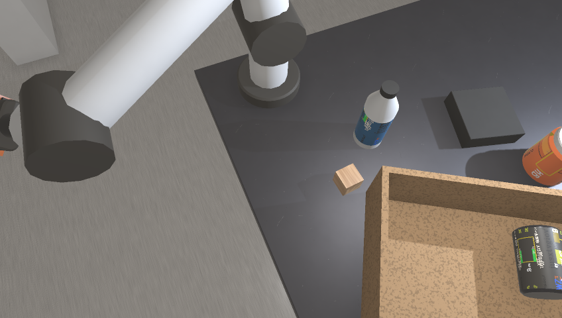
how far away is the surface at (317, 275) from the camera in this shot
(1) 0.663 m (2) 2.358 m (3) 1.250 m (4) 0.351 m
1
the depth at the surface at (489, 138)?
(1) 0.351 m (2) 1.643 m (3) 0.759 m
3
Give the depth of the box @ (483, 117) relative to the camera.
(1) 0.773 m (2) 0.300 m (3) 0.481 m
1
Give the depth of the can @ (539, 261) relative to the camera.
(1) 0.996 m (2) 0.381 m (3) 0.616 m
3
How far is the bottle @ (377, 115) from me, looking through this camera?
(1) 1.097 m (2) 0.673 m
2
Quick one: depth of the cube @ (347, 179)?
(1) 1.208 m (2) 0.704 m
2
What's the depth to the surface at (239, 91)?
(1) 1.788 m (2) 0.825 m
2
